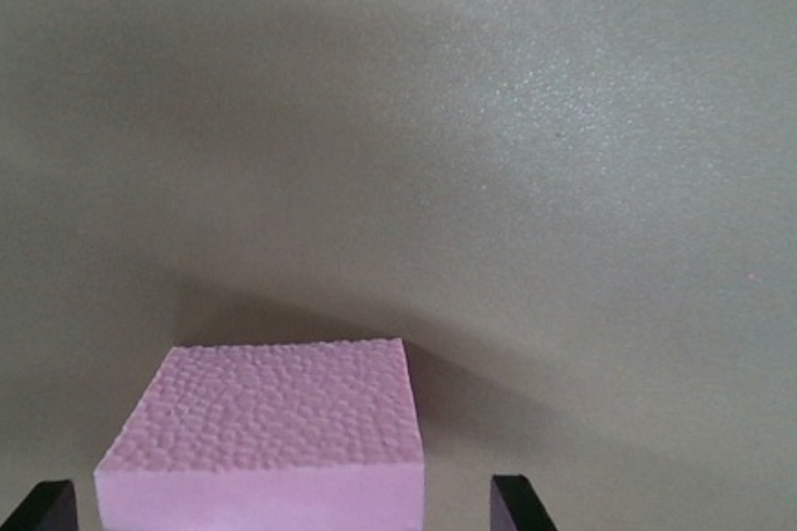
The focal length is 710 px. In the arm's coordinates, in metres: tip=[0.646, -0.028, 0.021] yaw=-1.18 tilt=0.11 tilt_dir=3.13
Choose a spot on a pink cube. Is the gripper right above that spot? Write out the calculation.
Pink cube: at (265, 506)
Going straight down, the gripper lands at: (284, 491)
Error right in the image ≈ 0.002 m
Error up in the image ≈ 0.025 m (as if seen from straight overhead; perspective puts the point's pixel below the landing spot)
Image right, in the arm's axes = (cos(yaw), sin(yaw)) = (cos(-1.18), sin(-1.18)) = (0.381, -0.925)
Image up, in the arm's axes = (-sin(yaw), cos(yaw)) = (0.925, 0.381)
Move = error right × image right + error up × image up = 0.002 × (0.381, -0.925) + 0.025 × (0.925, 0.381) = (0.024, 0.008) m
Target = tip + move = (0.646, -0.028) + (0.024, 0.008) = (0.670, -0.020) m
Distance to move = √(0.024² + 0.008²) = 0.025 m
Lined up (within 0.02 m)? 0.025 ≥ 0.02, so no
